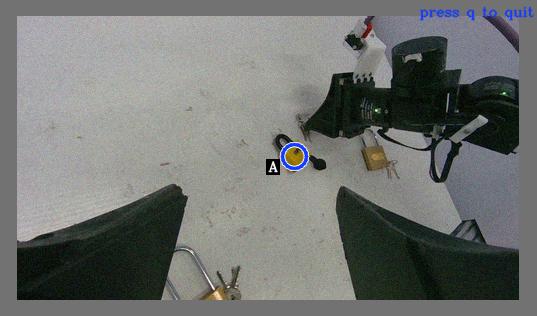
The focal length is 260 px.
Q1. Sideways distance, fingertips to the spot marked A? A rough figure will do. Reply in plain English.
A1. The left/right gap between the gripper fingers and the spot marked A measures 5 cm right.

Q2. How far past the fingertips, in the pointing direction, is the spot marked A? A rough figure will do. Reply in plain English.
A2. To be level with the spot marked A, the gripper must still advance 19 cm.

